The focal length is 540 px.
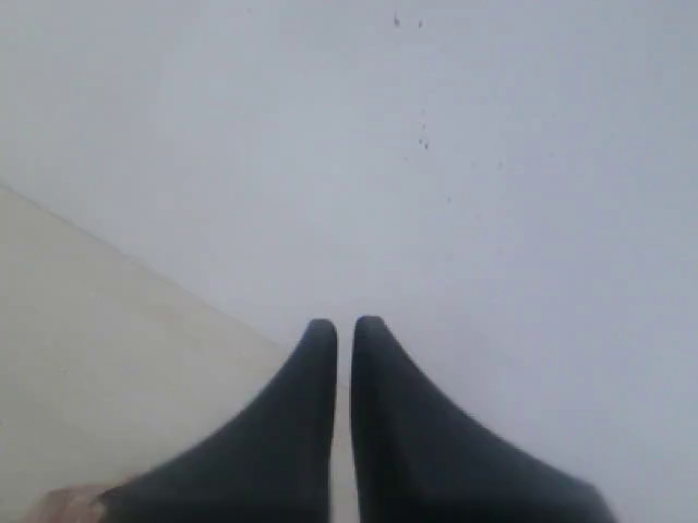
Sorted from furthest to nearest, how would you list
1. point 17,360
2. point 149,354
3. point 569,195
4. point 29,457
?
1. point 569,195
2. point 149,354
3. point 17,360
4. point 29,457

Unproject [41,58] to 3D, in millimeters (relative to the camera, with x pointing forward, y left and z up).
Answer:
(589, 331, 194)

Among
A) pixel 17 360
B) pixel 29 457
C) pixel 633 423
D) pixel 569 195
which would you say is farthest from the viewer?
pixel 633 423

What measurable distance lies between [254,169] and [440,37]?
24.5cm

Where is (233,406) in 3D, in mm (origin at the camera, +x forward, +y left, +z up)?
(533, 112, -168)

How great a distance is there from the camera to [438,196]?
1.993ft

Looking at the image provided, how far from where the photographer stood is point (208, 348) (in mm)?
598

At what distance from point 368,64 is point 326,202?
0.518 feet

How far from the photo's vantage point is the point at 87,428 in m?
0.40

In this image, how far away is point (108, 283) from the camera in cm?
59.3

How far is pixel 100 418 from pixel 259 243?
0.894 ft

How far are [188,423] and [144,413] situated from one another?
0.131 feet

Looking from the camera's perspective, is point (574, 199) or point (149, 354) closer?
point (149, 354)

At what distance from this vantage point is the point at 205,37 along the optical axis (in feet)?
1.87

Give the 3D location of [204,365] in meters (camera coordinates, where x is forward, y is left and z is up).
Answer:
(0.565, 0.149, -0.135)

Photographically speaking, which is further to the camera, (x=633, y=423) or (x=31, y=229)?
(x=633, y=423)

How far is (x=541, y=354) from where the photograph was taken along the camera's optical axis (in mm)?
659

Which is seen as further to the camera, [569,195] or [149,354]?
[569,195]

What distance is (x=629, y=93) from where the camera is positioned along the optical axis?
54.5cm

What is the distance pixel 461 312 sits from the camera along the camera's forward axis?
650mm

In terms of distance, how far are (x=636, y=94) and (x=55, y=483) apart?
598 mm

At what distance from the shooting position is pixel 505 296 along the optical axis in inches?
25.19

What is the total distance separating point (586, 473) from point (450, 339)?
0.26 meters
